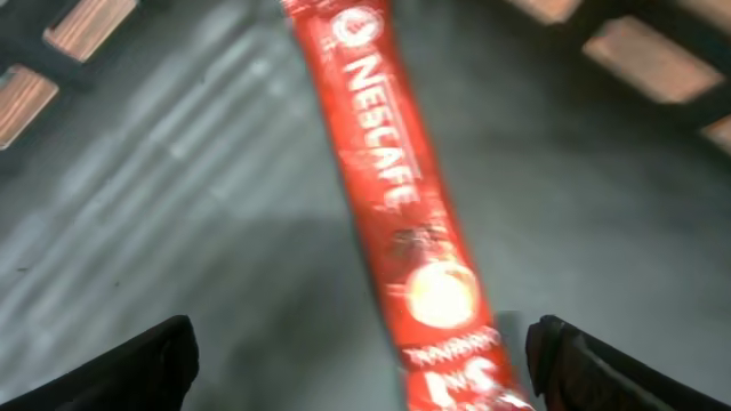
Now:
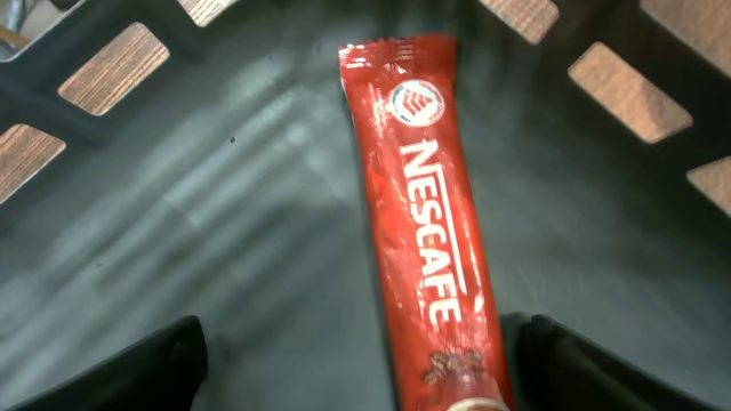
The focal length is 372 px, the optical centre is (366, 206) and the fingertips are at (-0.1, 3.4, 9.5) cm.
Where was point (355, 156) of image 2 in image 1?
[310, 80]
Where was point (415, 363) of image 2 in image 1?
[381, 242]
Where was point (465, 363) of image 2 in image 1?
[426, 235]
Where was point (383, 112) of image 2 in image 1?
[328, 38]
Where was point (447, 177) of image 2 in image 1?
[391, 84]
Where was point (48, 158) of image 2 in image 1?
[44, 101]
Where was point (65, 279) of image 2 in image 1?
[73, 212]
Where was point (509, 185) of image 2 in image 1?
[448, 85]
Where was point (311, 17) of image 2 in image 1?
out of view
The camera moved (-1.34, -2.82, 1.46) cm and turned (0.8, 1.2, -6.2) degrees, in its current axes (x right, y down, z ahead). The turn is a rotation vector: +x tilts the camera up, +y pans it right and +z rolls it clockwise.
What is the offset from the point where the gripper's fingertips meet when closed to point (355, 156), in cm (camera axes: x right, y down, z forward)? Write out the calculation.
Same point in image 1: (310, 80)
Lens distortion: small
Corrected for the turn = (310, 80) rotated by (-0.8, -1.2, 6.2) degrees = (316, 80)
Disparity in y = 80 − 156 = -76 px
Pixels from centre = 80 − 206 = -126 px
Depth = (focal length × move down − pixels from centre × move ahead) / disparity = (372 × (-2.82) − (-126) × 1.46) / (-76) = (-1049.04 − (-183.96)) / (-76) = -865.08 / (-76) = 11.4 cm
Right of the camera = (x − centre x) × depth / focal length = (355 − 366) × 11.4 / 372 = -0.3 cm
Down from the camera = (y − centre y) × depth / focal length = (156 − 206) × 11.4 / 372 = -1.5 cm
From the fingertips = (right, down, depth) − fingertips = (-0.3, -1.5, 11.4) − (-0.1, 3.4, 9.5) = (-0.2, -4.9, 1.9) cm
Between the fingers? no
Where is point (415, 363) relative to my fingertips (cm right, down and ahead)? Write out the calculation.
Same point in image 1: (381, 242)
Lens distortion: small
Corrected for the turn = (381, 242) rotated by (-0.8, -1.2, 6.2) degrees = (369, 248)
Disparity in y = 248 − 363 = -115 px
Pixels from centre = 248 − 206 = 42 px
Depth = (focal length × move down − pixels from centre × move ahead) / disparity = (372 × (-2.82) − 42 × 1.46) / (-115) = (-1049.04 − 61.32) / (-115) = -1110.36 / (-115) = 9.7 cm
Right of the camera = (x − centre x) × depth / focal length = (415 − 366) × 9.7 / 372 = 1.3 cm
Down from the camera = (y − centre y) × depth / focal length = (363 − 206) × 9.7 / 372 = 4.1 cm
From the fingertips = (right, down, depth) − fingertips = (1.3, 4.1, 9.7) − (-0.1, 3.4, 9.5) = (1.4, 0.7, 0.2) cm
Between the fingers? yes
